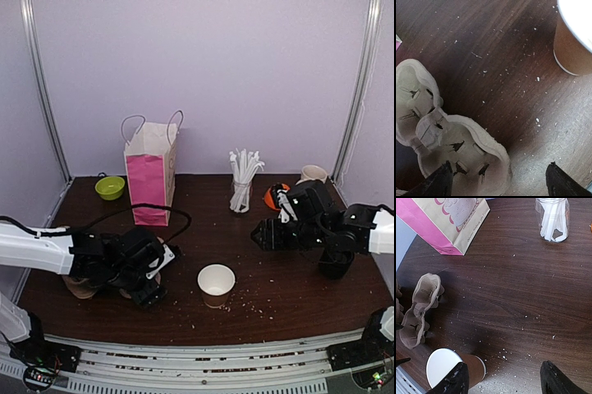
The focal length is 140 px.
How far past the fingertips, in the pointing direction, is the cup seen at (440,365) (cm)?

6.5 cm

To center the gripper on the cup seen at (440,365), go left or right?

left

How far up or down in the gripper frame must the TCP shift to be aligned with the cup seen at (440,365) (cm)?

down 9.3 cm

